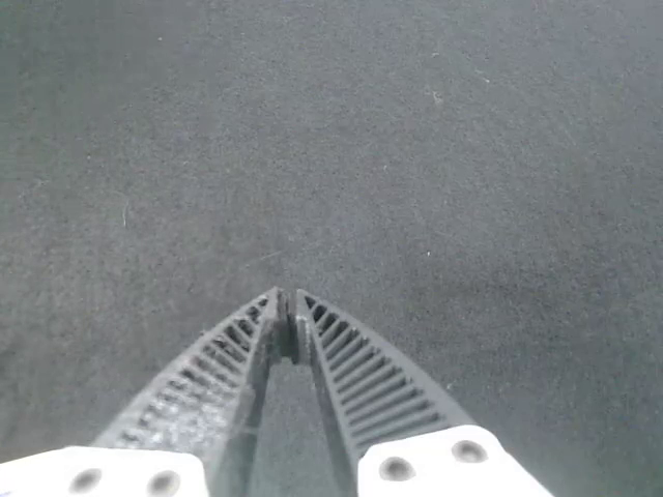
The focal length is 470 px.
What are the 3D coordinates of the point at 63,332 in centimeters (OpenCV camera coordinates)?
(-11.1, 3.9, 20.1)

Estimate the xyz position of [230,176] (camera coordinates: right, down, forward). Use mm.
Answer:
(-45, -31, 225)

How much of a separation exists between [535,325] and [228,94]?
182mm

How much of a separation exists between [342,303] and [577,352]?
9.3 centimetres

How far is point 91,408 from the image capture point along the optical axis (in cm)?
18.8

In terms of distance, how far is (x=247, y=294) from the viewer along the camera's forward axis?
0.202 m

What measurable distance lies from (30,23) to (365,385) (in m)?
0.301

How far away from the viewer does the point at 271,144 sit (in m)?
0.230

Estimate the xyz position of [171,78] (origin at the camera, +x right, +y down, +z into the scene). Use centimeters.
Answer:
(-8.2, -8.7, 25.2)

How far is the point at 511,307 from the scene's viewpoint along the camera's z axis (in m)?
0.191

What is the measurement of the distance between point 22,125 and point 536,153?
10.17 inches

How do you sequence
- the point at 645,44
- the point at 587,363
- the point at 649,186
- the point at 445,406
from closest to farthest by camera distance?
the point at 445,406 → the point at 587,363 → the point at 649,186 → the point at 645,44

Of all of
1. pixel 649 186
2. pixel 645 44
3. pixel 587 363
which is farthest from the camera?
pixel 645 44

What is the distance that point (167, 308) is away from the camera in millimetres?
202

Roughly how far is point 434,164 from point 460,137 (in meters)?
0.020

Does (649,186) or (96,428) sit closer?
(96,428)

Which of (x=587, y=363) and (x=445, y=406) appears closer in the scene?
(x=445, y=406)

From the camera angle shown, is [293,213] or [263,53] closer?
[293,213]

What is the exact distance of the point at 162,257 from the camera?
211 millimetres

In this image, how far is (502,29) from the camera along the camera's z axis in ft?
0.812

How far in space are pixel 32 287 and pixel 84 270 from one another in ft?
0.078

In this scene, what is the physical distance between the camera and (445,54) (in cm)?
24.4

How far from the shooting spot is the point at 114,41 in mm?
266
